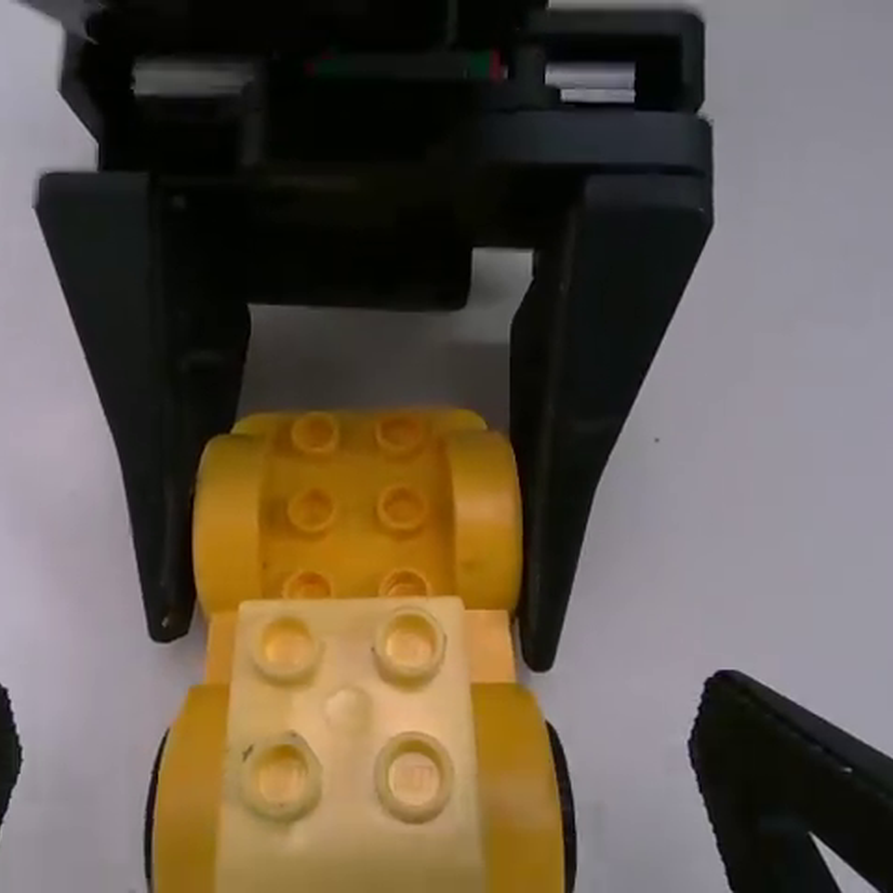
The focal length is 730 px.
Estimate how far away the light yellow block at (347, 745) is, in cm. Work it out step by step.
Real size ~ 3.3 cm
Edges: (227, 745), (475, 745)
Size in pixels = 475 - 227 = 248 px
Depth = focal length * real size / size in pixels = 730 * 3.3 / 248 = 9.7 cm
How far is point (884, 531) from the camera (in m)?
0.150
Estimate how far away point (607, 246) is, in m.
0.103
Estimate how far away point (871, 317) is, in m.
0.179
